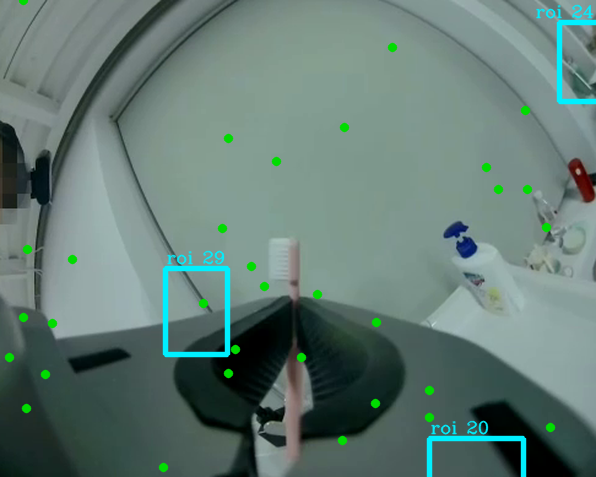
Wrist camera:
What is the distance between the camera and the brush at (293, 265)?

The depth at the brush at (293, 265) is 0.113 m.

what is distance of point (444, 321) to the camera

From the viewpoint of this photo, point (444, 321) is 0.305 m away.

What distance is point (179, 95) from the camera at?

Point (179, 95) sits 0.661 m from the camera.

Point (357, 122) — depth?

Measured from the camera, point (357, 122) is 0.512 m away.

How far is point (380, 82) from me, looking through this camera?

From the viewpoint of this photo, point (380, 82) is 0.480 m away.

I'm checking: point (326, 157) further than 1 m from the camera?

Nope.

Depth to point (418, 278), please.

Measured from the camera, point (418, 278) is 0.507 m away.

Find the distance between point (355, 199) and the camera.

Along the camera's viewing axis, point (355, 199) is 0.533 m out.

